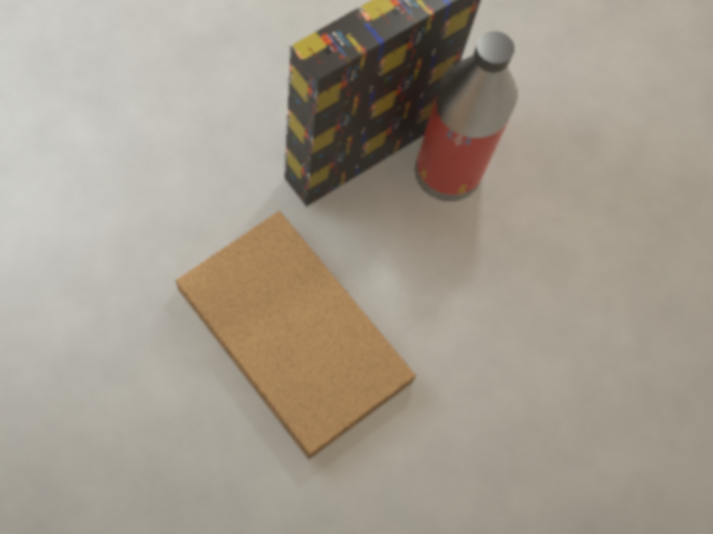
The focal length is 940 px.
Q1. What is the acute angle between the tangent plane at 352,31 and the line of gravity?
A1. 90 deg

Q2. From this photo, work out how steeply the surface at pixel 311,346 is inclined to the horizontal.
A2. 0 deg

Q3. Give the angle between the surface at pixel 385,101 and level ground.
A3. 90 deg

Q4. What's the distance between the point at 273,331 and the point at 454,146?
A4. 23.0 centimetres

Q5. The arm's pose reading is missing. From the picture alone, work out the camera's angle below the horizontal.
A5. 66 deg

